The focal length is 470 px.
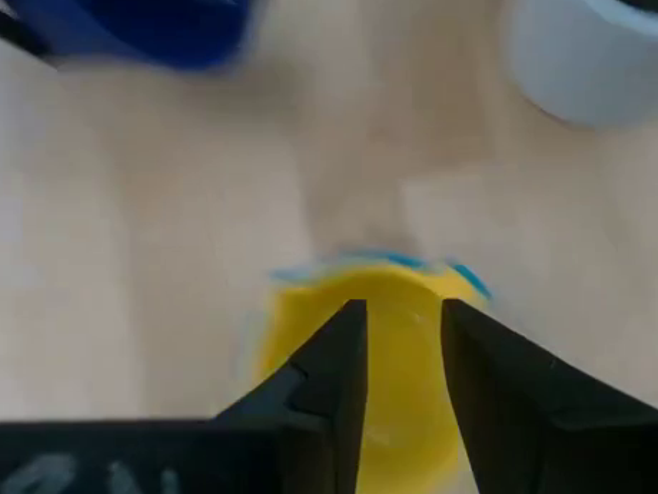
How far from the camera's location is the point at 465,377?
0.086 metres

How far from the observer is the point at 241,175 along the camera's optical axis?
0.768ft

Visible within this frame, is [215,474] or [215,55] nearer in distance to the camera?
[215,474]

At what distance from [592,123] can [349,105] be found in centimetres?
11.3

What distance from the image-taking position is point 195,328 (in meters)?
0.226

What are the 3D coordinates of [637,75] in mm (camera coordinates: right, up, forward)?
(111, 62, 159)

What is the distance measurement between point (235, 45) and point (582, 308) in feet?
0.658

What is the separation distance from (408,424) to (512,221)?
10.3 centimetres

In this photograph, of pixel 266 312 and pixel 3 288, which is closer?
pixel 266 312

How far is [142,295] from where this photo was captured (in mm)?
233

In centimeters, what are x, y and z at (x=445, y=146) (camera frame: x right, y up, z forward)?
(5.6, 4.8, 21.9)

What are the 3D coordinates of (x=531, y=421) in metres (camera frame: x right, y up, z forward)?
(0.028, -0.024, 0.061)

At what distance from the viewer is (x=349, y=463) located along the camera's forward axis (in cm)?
7.3

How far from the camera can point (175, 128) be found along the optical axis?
0.243 meters

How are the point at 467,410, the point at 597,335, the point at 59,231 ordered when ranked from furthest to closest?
the point at 59,231, the point at 597,335, the point at 467,410

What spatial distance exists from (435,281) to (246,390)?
0.359 ft

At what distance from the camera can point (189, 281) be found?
23.0 centimetres

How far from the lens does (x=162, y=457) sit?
0.035 m

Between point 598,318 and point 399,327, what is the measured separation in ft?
0.291

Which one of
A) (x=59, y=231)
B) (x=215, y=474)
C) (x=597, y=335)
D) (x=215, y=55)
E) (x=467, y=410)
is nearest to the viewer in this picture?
(x=215, y=474)

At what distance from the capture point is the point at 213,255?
23.0cm

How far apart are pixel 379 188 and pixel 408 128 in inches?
1.29
